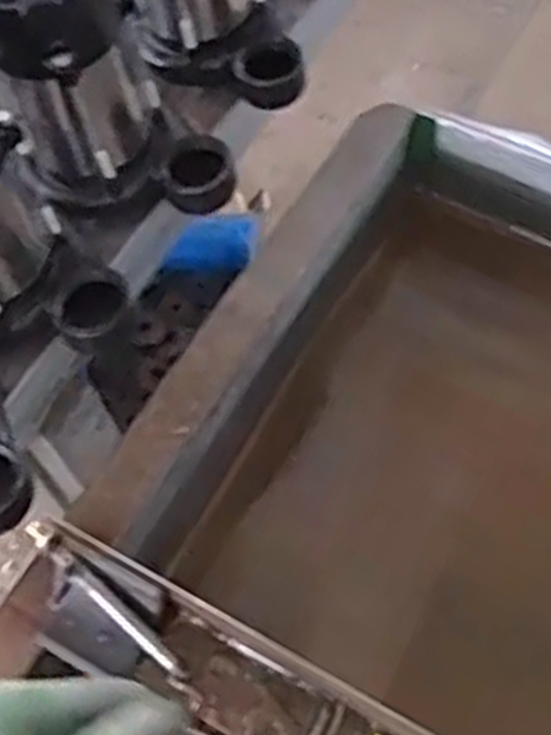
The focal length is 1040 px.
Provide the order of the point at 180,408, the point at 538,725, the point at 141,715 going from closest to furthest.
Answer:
the point at 141,715 < the point at 180,408 < the point at 538,725

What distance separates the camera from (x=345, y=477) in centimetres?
83.4

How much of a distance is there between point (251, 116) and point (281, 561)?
353 millimetres

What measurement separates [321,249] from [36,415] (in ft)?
0.768

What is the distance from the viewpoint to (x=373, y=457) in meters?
0.835

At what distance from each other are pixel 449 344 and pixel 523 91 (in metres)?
1.035

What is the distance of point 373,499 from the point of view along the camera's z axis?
827 mm

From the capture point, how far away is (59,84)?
0.668 m

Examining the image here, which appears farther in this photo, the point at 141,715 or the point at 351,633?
the point at 351,633

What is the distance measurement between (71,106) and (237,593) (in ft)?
1.253

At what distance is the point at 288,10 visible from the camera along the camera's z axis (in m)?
0.846

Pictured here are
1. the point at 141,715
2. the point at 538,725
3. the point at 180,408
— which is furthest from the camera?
the point at 538,725

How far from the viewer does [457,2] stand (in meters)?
1.907

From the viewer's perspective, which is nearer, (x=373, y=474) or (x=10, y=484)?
(x=10, y=484)

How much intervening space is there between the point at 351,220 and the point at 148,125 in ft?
0.551

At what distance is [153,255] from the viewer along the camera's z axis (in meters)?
0.801

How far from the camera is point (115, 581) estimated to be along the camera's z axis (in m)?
0.625

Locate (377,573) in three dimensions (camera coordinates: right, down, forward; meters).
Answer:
(0.078, 0.158, 0.811)

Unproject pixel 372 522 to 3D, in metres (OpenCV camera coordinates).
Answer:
(0.076, 0.121, 0.822)

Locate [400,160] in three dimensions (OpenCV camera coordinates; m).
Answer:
(0.100, -0.166, 0.825)

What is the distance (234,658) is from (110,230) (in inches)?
13.34

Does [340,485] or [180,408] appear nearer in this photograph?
[180,408]

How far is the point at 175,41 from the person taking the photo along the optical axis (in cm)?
81.3
